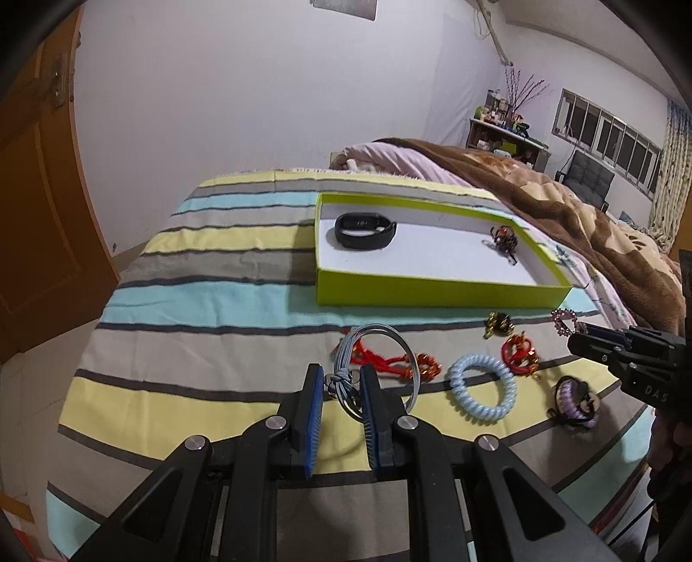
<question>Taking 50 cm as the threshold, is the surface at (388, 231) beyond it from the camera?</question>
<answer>No</answer>
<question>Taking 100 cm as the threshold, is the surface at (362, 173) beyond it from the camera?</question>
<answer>No</answer>
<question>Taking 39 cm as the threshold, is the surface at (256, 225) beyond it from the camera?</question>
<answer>No</answer>
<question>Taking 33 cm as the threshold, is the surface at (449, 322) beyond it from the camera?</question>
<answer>No</answer>
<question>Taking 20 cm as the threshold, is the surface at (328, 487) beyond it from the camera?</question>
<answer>No</answer>
